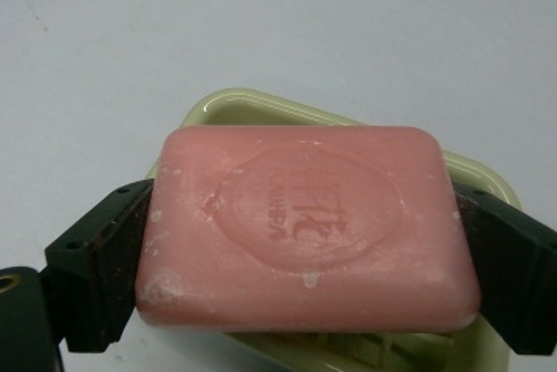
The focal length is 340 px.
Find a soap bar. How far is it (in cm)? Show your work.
Location: (305, 239)
Edge pixels: (146, 228), (461, 228)
Apparent span = 461 − 146 = 315 px
Actual span ≈ 7.3 cm
Distance = focal length × actual span / apparent span = 340 × 7.3 / 315 = 7.9 cm
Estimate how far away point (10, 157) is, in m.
0.163
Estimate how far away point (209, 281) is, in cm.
7.0
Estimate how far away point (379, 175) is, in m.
0.081
